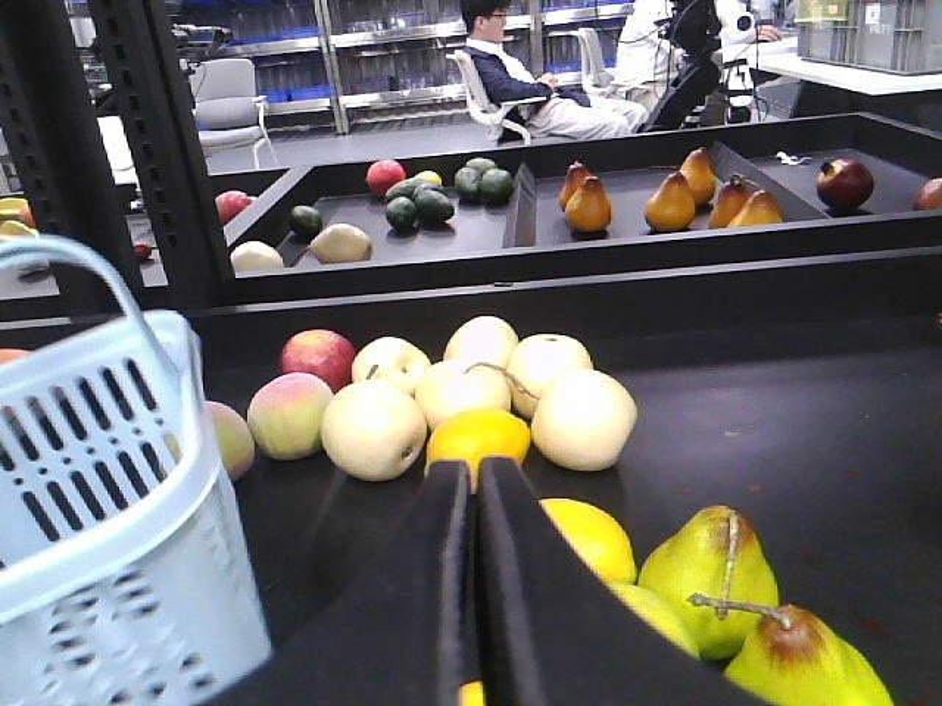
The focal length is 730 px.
Question: Could you work out how far sideways the hand needs to shift to line up with the lemon at (593, 533) (inches)?
Answer: right: 3.1

Question: Sideways move to line up with the basket, please. I need it in inches.
Answer: left: 5.1

Question: Advance the TCP 2.4 in along its approach direction: would it remain short of the basket? True or false?
Answer: true

Question: How far forward, along the gripper's axis, is the lemon at (593, 533) from the tips of the jaws (inches)? Just the number.
Answer: 10.4

Question: Find the gripper-frame vertical offset from the pointing axis to the basket. I need it in inches.
Answer: down: 5.0

